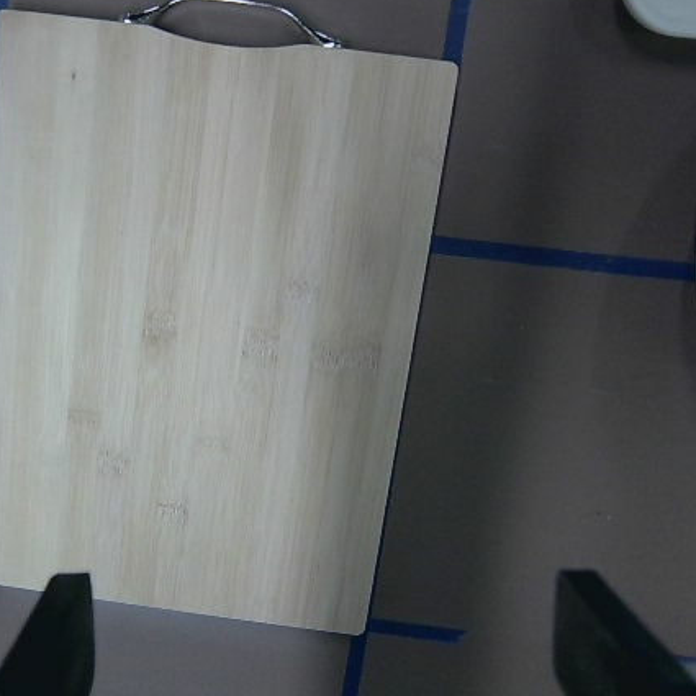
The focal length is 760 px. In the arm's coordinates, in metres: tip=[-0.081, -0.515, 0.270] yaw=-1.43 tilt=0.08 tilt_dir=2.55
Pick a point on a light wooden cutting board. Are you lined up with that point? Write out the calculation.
Light wooden cutting board: at (205, 316)
Going straight down, the gripper lands at: (308, 339)
Error right in the image ~ -0.058 m
Error up in the image ~ 0.014 m
Image right, in the arm's axes = (cos(yaw), sin(yaw)) = (cos(-1.43), sin(-1.43)) = (0.140, -0.990)
Image up, in the arm's axes = (-sin(yaw), cos(yaw)) = (0.990, 0.140)
Move = error right * image right + error up * image up = -0.058 * (0.140, -0.990) + 0.014 * (0.990, 0.140) = (0.006, 0.059) m
New position = tip + move = (-0.081, -0.515) + (0.006, 0.059) = (-0.075, -0.456) m
Distance to move = sqrt(0.006**2 + 0.059**2) = 0.059 m
Lined up (within 0.02 m)? 0.059 >= 0.02, so no
